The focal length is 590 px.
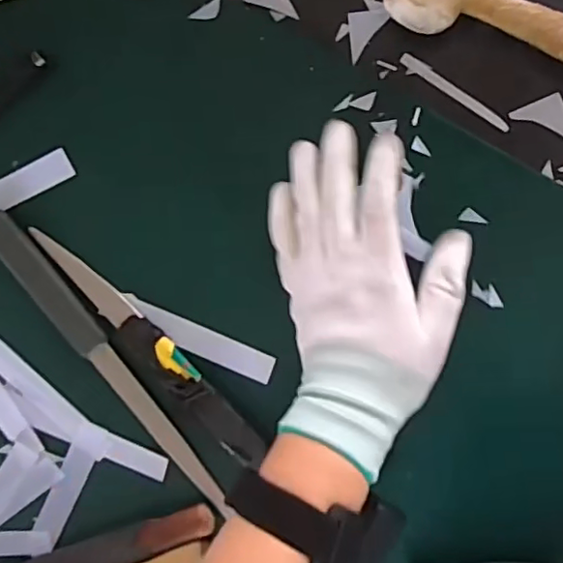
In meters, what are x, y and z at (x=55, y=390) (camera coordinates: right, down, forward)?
(-0.163, 0.076, 0.461)

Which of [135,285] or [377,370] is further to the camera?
[135,285]

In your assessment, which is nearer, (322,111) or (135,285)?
(322,111)

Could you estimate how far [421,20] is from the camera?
316 millimetres

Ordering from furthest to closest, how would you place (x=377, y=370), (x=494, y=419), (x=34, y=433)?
1. (x=34, y=433)
2. (x=494, y=419)
3. (x=377, y=370)

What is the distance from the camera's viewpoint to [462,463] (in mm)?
416

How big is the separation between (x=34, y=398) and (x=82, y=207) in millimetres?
148

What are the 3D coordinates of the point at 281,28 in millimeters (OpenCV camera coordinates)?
(0, -164, 368)

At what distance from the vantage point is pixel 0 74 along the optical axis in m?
0.395

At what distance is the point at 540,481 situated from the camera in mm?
409

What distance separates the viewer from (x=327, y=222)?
1.155 ft

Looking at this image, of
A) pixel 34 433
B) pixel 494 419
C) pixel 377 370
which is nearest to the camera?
pixel 377 370

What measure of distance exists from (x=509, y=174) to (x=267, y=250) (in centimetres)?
16.0

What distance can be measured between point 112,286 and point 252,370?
114 millimetres

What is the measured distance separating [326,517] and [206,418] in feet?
0.437

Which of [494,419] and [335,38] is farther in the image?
[494,419]

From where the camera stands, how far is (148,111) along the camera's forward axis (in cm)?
38.7

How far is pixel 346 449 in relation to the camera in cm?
34.0

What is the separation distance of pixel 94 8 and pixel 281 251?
7.94 inches

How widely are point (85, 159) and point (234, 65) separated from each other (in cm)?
12.4

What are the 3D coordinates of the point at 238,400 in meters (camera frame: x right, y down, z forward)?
(-0.028, 0.080, 0.426)

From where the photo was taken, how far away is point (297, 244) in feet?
1.201

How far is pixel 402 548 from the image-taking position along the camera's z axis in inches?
16.80
